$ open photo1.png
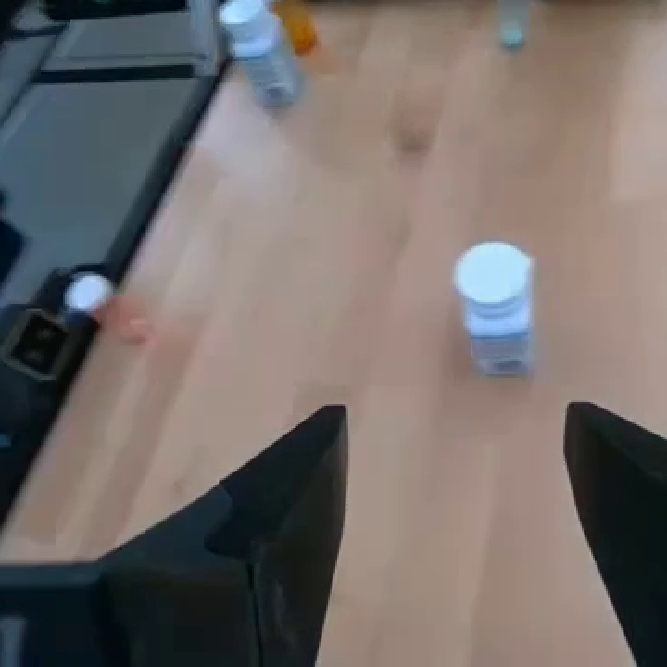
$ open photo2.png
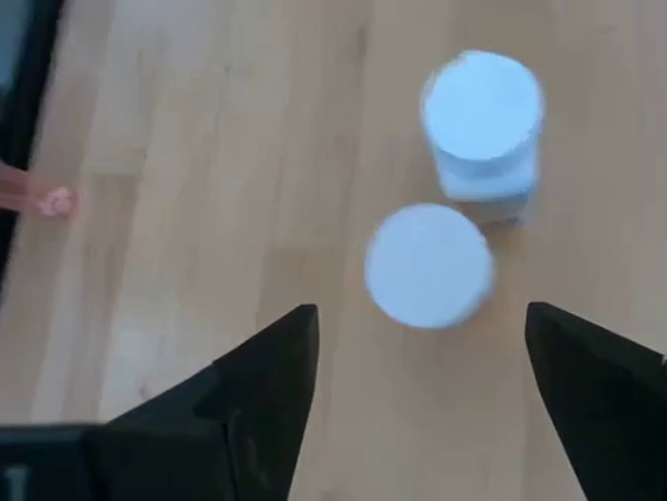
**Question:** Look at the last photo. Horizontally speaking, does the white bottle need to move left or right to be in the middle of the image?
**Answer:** left

